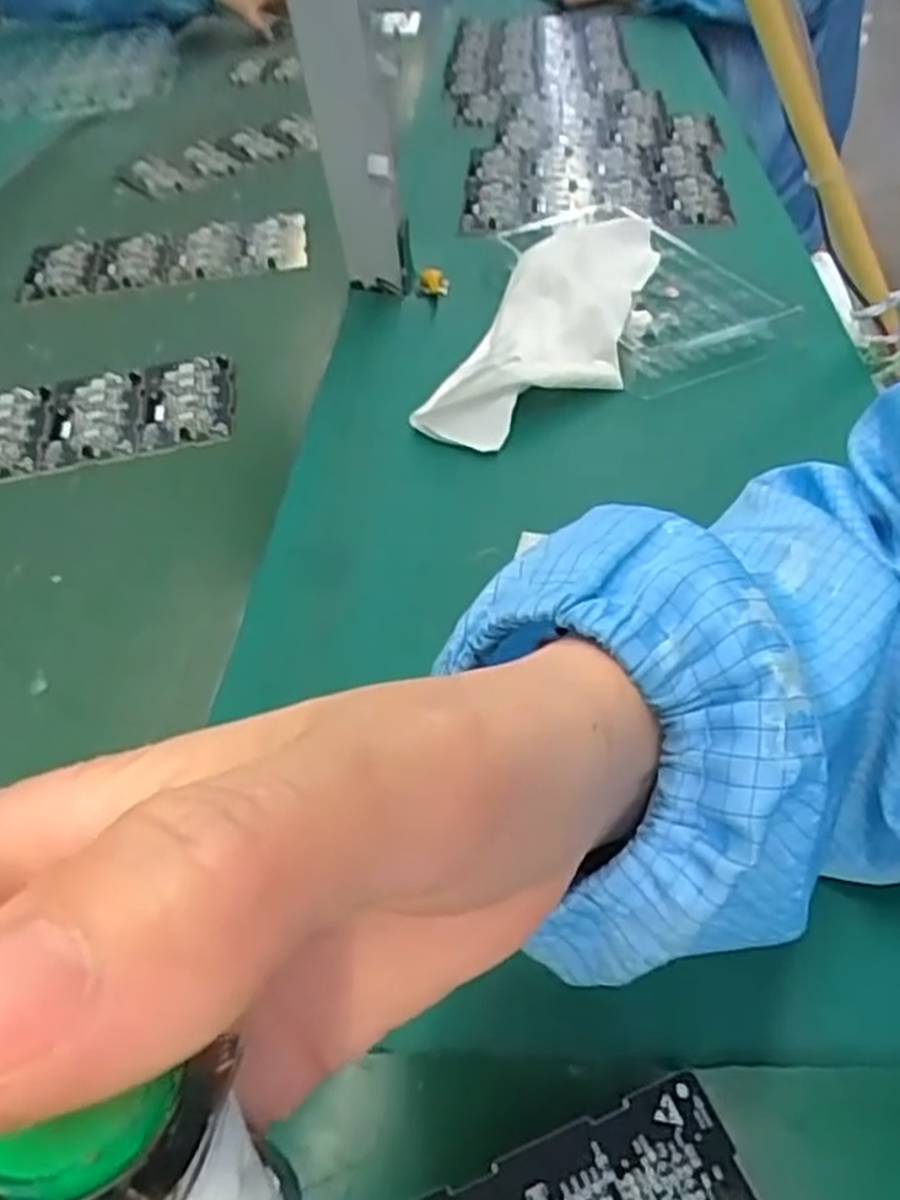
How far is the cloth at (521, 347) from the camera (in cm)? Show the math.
Endpoints: (639, 217), (479, 452)
Actual span ≈ 18.4 cm
Span in pixels = √((639 − 479)² + (452 − 217)²) = 284 px
Focal length ≈ 870 px
Distance = focal length × actual span ÷ span in pixels = 870 × 18.4 ÷ 284 = 56.4 cm
